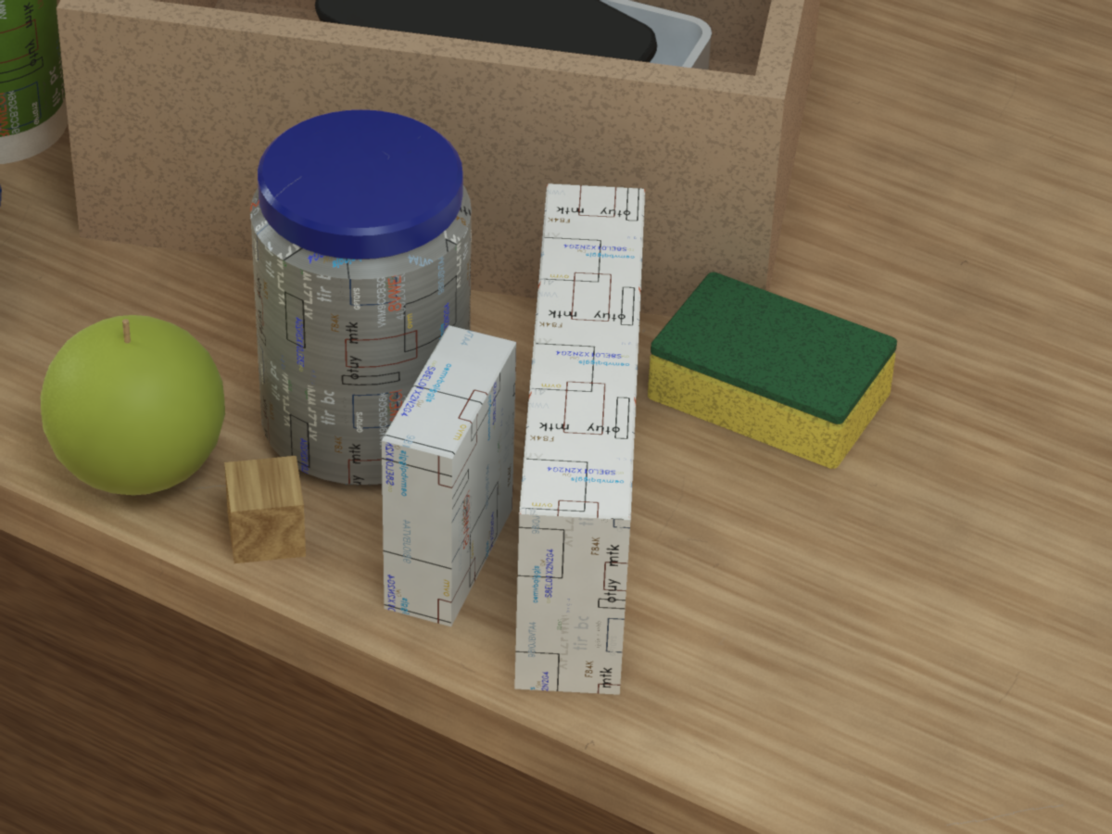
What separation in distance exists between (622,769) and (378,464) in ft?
0.56

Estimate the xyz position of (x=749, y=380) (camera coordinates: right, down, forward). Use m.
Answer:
(0.077, -0.015, 1.193)

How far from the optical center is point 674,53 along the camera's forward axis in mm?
1364

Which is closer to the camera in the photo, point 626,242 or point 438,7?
point 626,242

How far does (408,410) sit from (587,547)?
88 mm

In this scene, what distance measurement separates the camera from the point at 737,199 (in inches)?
48.11

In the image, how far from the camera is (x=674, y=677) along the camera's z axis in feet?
3.65

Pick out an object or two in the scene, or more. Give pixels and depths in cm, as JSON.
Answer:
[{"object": "jar", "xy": [353, 281], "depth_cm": 110.8}, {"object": "sponge", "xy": [772, 369], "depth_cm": 119.9}]

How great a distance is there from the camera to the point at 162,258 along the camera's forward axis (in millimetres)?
1289

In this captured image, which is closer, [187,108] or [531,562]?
[531,562]

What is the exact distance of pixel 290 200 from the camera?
1109 millimetres

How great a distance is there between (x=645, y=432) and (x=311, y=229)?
187 millimetres

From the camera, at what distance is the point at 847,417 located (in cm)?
118.9

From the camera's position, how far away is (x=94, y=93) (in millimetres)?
1244

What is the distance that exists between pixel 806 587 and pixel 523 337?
0.18m

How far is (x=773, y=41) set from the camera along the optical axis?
1.21 metres

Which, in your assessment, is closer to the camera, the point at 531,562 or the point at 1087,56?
the point at 531,562

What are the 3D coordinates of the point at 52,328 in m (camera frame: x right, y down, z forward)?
(-0.212, -0.037, 1.253)
